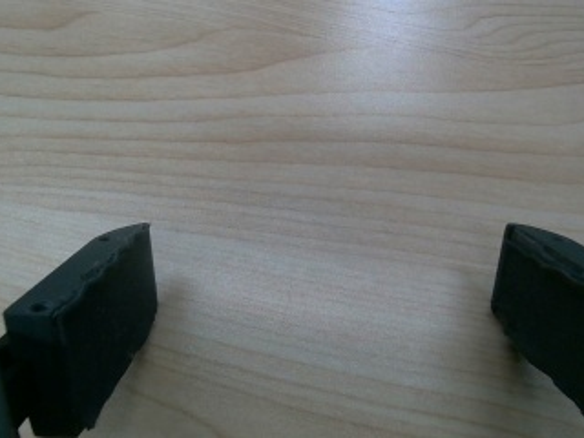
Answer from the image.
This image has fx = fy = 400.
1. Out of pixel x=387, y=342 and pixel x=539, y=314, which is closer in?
Pixel x=539, y=314.
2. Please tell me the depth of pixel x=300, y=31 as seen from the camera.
14.9 cm.
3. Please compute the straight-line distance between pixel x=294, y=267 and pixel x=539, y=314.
5.6 cm.
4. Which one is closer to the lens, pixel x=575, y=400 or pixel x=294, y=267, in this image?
Pixel x=575, y=400.
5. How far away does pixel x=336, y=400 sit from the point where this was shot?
9.0 cm.
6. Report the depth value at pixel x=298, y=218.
11.2 cm.
